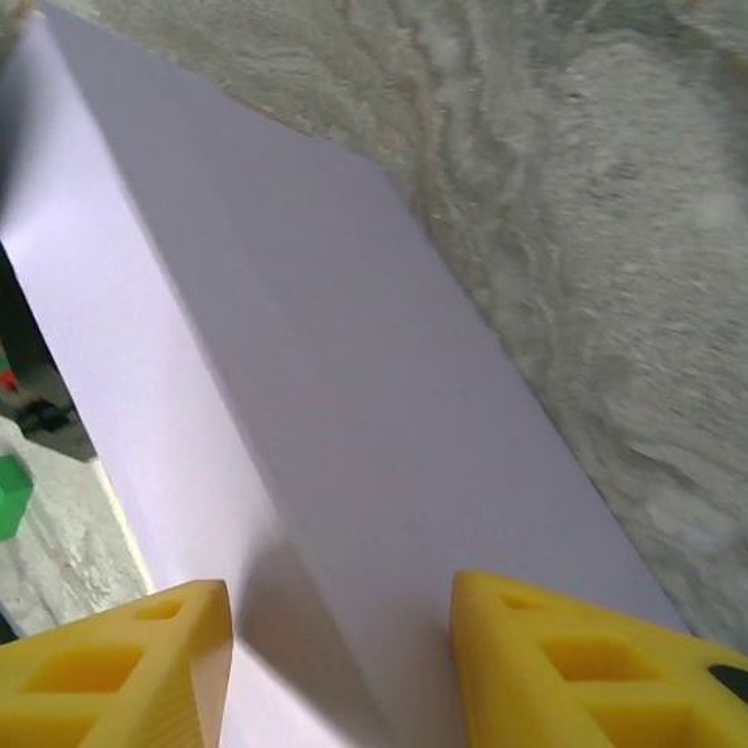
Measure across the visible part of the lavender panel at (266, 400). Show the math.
Real size ≈ 14.1 cm
Edges: (23, 33), (456, 688)
Size in pixels = √((456 - 23)² + (688 - 33)²) = 785 px
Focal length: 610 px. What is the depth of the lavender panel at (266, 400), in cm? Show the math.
Distance from the camera = focal length · real size / size in pixels = 610 · 14.1 / 785 = 11.0 cm
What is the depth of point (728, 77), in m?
0.171
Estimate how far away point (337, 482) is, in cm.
10.2
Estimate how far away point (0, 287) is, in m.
0.155
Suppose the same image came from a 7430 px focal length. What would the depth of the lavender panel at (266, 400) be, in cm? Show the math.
Distance from the camera = focal length · real size / size in pixels = 7430 · 14.1 / 785 = 133.5 cm
